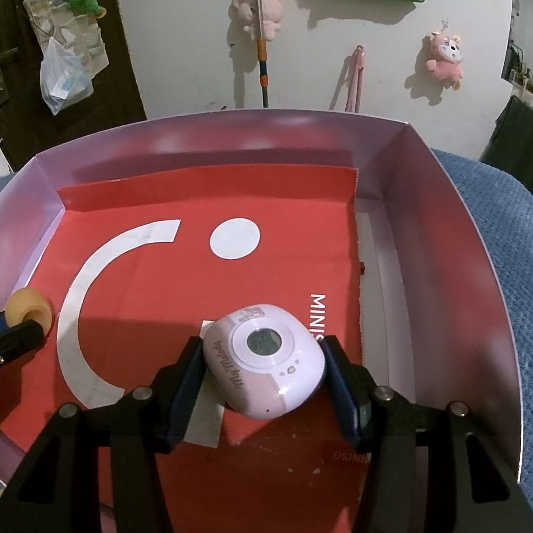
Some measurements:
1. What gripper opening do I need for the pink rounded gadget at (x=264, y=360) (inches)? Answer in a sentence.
The estimated width of the pink rounded gadget at (x=264, y=360) is 1.7 in.
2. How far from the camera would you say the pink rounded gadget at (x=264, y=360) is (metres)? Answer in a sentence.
The pink rounded gadget at (x=264, y=360) is at a depth of 0.097 m.
